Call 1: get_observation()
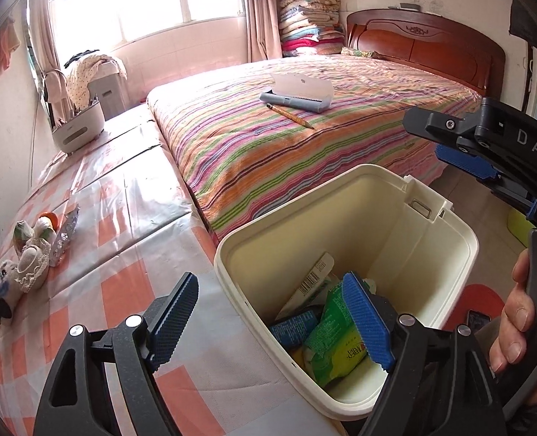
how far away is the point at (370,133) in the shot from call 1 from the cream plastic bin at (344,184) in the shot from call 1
0.223 m

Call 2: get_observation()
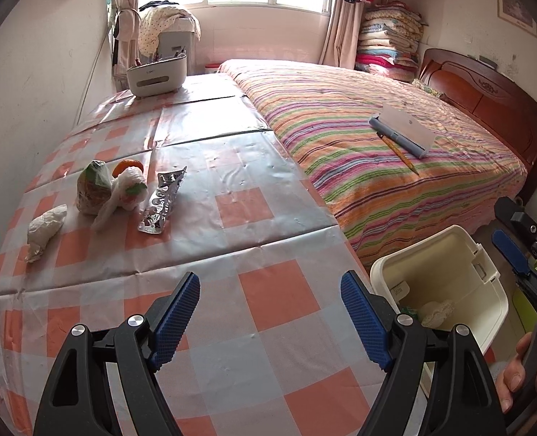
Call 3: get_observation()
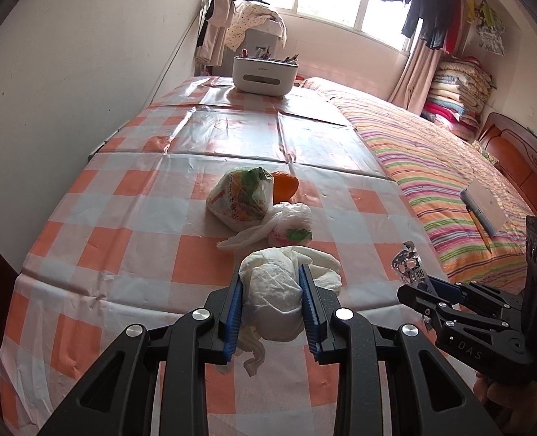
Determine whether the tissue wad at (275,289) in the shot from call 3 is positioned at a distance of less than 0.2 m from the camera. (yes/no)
yes

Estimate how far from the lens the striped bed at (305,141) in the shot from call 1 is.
0.315 m

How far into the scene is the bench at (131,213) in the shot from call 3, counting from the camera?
0.223 m

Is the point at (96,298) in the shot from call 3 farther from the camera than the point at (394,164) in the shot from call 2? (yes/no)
no

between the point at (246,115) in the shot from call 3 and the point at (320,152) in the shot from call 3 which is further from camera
the point at (246,115) in the shot from call 3

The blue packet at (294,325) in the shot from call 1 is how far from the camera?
0.250 m

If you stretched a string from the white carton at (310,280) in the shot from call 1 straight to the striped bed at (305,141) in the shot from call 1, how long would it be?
0.199 m

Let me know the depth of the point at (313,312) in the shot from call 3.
0.078 m

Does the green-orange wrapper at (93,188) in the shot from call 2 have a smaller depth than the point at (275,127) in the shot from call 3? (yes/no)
yes

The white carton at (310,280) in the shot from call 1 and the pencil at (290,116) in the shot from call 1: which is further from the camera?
the pencil

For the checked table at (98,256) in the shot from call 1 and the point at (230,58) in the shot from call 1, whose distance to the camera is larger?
the point at (230,58) in the shot from call 1

